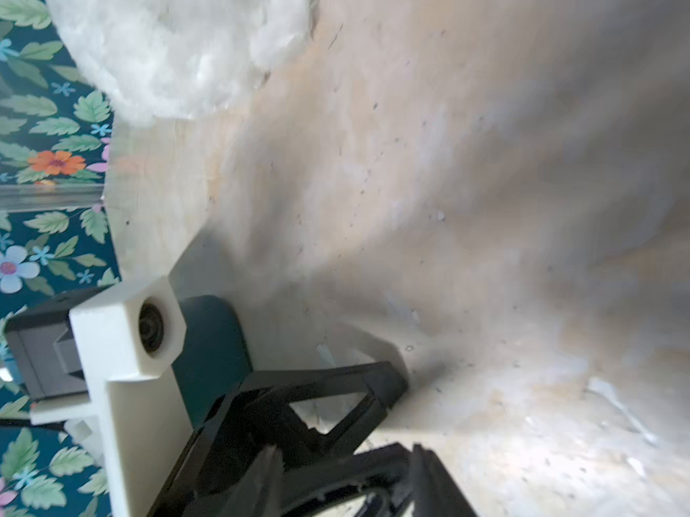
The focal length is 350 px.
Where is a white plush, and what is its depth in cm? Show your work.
Pixel: (178, 35)
Endpoints: (65, 44), (305, 44)
Span in pixels = 305 − 65 = 240 px
Real span ≈ 11.4 cm
Distance = focal length × real span / span in pixels = 350 × 11.4 / 240 = 16.6 cm
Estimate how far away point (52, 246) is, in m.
0.732
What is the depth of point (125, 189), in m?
0.579
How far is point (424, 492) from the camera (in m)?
0.075
